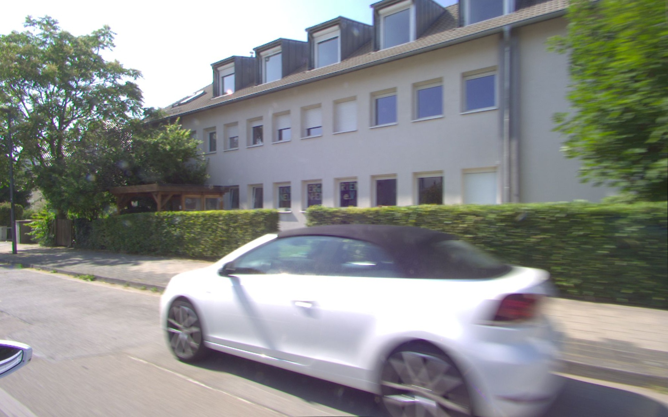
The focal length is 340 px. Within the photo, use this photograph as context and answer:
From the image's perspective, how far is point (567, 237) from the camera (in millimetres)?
5408

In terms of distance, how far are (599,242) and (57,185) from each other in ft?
59.0

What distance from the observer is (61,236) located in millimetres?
17086

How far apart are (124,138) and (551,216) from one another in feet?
52.4

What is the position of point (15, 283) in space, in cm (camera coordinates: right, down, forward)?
(-737, 152, 790)

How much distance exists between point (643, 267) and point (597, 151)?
2.23 meters

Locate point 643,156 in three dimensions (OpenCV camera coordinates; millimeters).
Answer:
(5411, -979, 5974)

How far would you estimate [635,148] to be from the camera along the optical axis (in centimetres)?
566

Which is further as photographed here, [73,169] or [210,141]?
[210,141]

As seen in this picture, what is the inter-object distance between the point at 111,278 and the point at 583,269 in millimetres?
9724

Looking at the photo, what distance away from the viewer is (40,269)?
34.3 feet

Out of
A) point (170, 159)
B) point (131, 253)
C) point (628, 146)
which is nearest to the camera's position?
point (628, 146)

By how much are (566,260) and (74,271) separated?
451 inches

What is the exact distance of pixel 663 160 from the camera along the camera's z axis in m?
5.49

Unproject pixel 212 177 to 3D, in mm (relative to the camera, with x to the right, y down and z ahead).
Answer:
(-6311, -1849, 17705)

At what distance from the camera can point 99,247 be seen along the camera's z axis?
14267mm

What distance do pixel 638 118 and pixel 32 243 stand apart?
2581cm

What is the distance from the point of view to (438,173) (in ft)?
38.6

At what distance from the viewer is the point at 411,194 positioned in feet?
39.5

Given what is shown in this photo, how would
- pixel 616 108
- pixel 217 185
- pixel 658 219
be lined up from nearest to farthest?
pixel 658 219
pixel 616 108
pixel 217 185

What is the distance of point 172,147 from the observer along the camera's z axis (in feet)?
48.4

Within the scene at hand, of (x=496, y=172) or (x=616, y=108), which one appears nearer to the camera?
(x=616, y=108)

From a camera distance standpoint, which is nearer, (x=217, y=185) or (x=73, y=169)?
(x=73, y=169)
